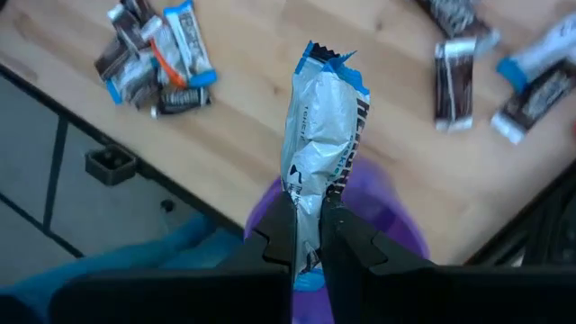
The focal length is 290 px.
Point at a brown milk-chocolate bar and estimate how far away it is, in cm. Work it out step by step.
Position in the image: (454, 50)
Endpoints: (451, 131), (455, 39)
Apparent size = sqrt((455 - 451)**2 + (131 - 39)**2) = 92 px
Real size ~ 7.9 cm
Distance from the camera = focal length * real size / apparent size = 290 * 7.9 / 92 = 24.9 cm
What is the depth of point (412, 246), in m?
0.215
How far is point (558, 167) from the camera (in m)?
0.257
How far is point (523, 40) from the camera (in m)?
0.237
